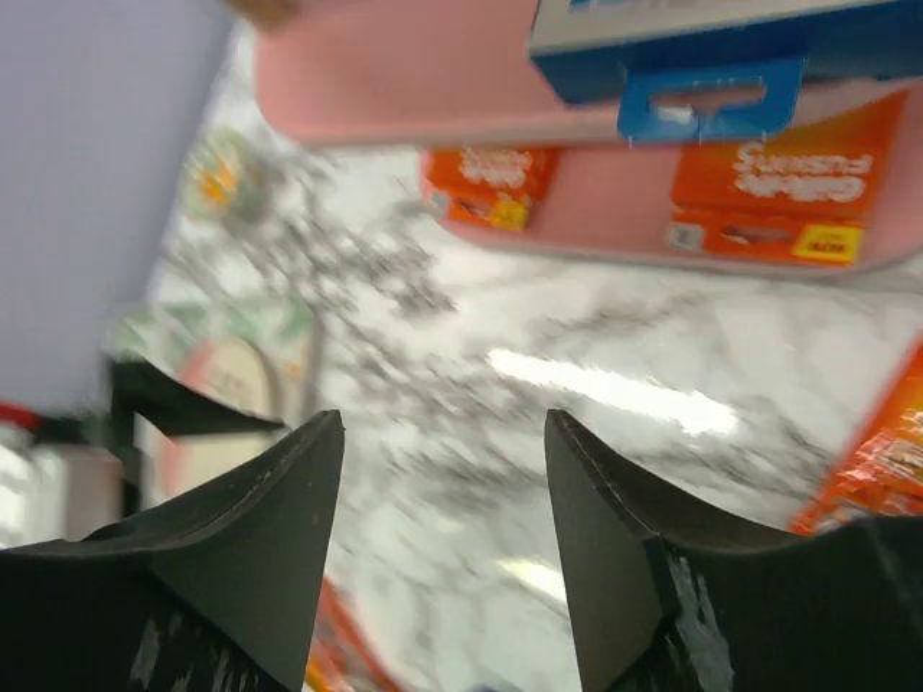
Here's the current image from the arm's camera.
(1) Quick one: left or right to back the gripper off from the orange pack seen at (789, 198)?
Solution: left
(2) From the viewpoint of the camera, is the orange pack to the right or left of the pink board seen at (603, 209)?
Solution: right
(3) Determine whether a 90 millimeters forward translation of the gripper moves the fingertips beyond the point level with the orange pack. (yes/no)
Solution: no
